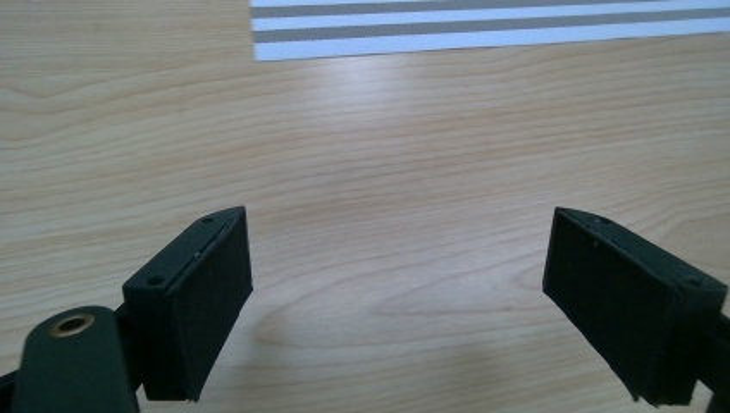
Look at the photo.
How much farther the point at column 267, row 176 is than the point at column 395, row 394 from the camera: 38mm.
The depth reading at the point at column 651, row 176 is 167mm.
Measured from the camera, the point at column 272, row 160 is 155mm away.
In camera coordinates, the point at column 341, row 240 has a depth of 138mm.
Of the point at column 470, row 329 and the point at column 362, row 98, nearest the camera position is the point at column 470, row 329.
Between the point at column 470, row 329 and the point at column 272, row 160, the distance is 99mm.
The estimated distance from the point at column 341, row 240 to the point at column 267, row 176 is 41mm.
